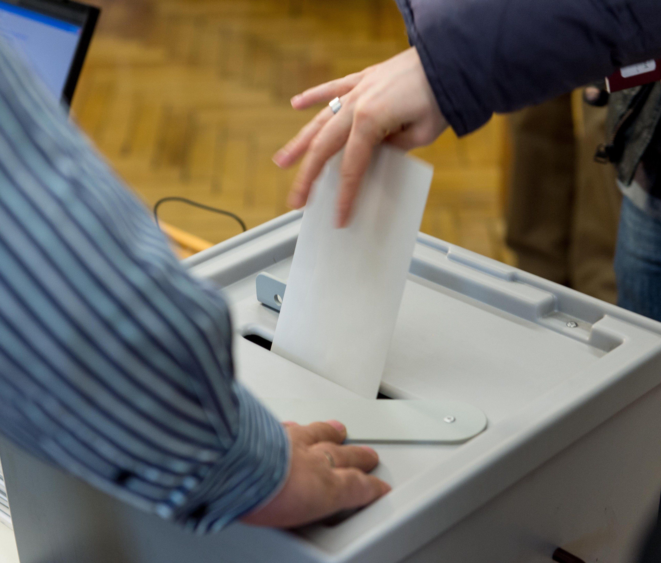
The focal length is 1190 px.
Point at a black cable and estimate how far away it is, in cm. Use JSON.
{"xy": [196, 205], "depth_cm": 175.2}
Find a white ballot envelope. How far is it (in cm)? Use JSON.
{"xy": [353, 272], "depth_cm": 110.2}
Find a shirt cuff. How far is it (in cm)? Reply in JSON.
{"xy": [240, 470], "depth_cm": 84.4}
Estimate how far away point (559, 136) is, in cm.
259.4
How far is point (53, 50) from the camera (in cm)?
161.8
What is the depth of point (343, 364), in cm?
111.2
